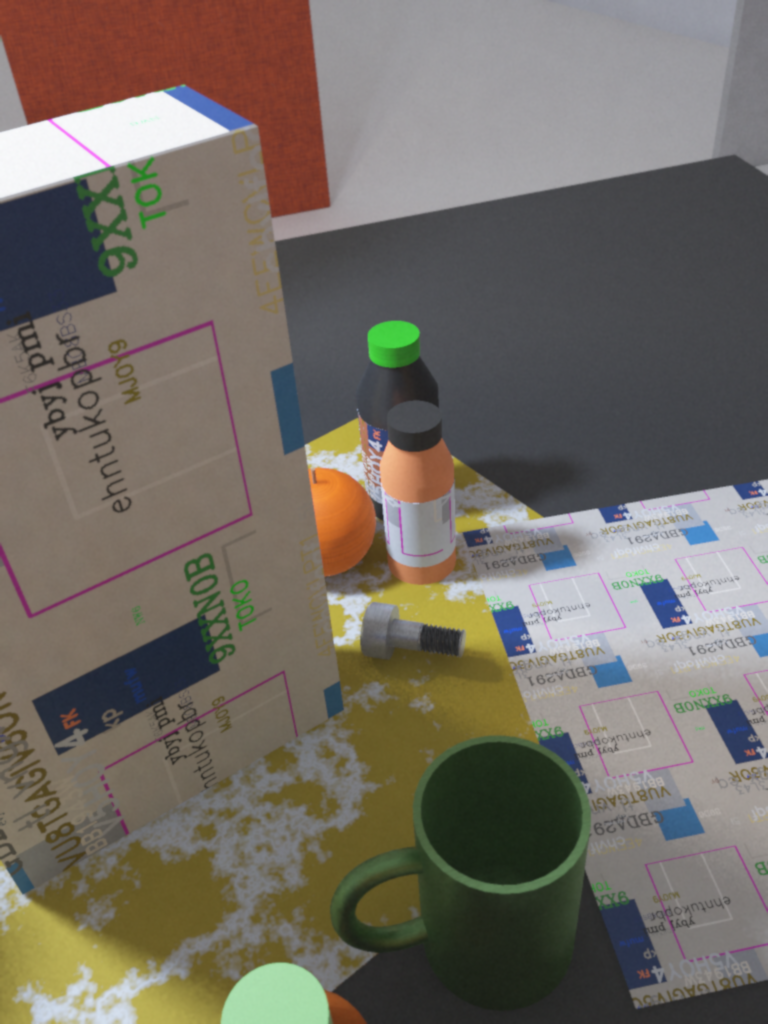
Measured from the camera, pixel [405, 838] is 0.460 m away.
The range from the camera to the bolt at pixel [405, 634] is 0.528 m.
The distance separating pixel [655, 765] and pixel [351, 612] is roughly 0.191 m.
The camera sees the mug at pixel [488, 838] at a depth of 0.428 m.
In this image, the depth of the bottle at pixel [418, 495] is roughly 0.539 m.
